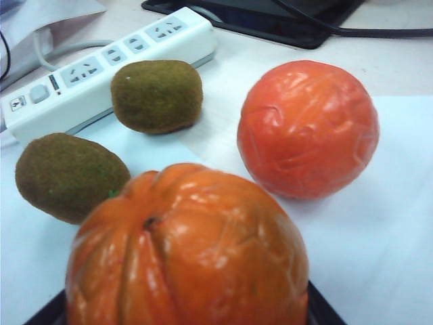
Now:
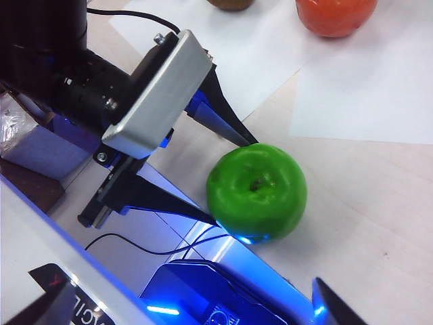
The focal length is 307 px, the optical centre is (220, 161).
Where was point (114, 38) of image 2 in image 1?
out of view
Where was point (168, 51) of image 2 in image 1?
moved
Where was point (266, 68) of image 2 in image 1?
out of view
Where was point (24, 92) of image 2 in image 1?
moved
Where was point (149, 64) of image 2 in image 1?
moved
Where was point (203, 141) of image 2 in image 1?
out of view
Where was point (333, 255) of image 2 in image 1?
out of view
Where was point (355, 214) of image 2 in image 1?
out of view
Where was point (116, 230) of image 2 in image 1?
out of view
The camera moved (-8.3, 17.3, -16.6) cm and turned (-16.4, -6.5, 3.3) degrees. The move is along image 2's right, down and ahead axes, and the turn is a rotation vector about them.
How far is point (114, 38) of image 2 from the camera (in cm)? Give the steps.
Match in image 1: out of view, so can't triangulate
Depth by eye ≈ 45.1 cm
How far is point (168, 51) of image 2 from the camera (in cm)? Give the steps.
Match in image 1: it moved, so can't triangulate
Depth by eye ≈ 15.0 cm
